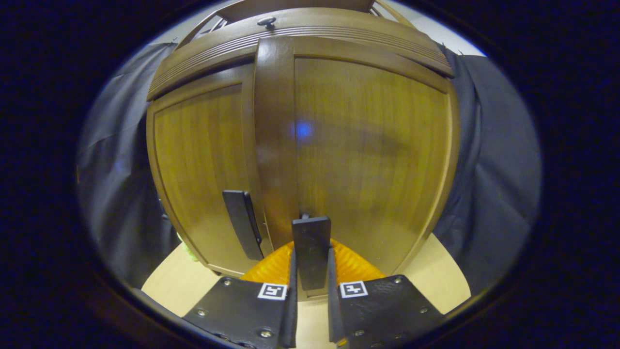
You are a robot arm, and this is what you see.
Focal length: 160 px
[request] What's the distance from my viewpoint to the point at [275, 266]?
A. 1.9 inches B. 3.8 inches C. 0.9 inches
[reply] B
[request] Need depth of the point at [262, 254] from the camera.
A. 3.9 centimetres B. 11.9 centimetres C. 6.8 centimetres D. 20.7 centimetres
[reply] D
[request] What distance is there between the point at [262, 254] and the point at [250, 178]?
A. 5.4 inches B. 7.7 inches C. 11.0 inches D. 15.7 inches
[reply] A
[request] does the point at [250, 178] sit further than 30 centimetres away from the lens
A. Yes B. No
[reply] B
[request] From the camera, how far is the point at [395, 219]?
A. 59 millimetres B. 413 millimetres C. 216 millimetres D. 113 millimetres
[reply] C
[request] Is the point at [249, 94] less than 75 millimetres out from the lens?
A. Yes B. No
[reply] B
